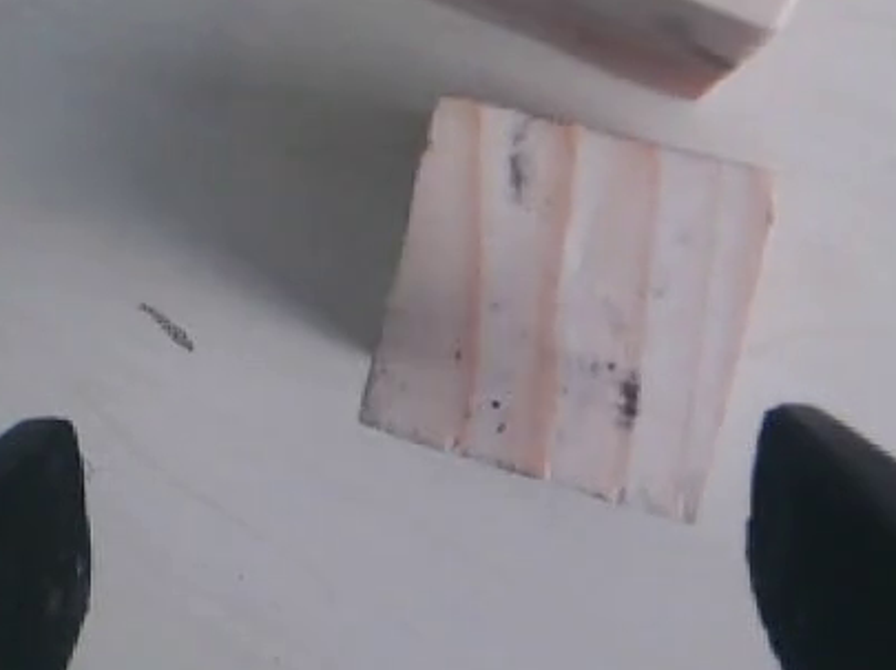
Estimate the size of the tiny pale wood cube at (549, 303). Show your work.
Physical size ≈ 4.9 cm
Opposite edges: (398, 267), (740, 349)
Size in pixels = sqrt((740 - 398)^2 + (349 - 267)^2) = 352 px
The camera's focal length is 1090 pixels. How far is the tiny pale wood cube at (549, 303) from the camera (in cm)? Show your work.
Depth = focal length * physical size / size in pixels = 1090 * 4.9 / 352 = 15.2 cm
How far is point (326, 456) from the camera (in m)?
0.209
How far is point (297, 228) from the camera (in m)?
0.211
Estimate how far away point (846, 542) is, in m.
0.098
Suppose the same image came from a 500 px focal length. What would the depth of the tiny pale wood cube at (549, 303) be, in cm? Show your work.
Depth = focal length * physical size / size in pixels = 500 * 4.9 / 352 = 7.0 cm
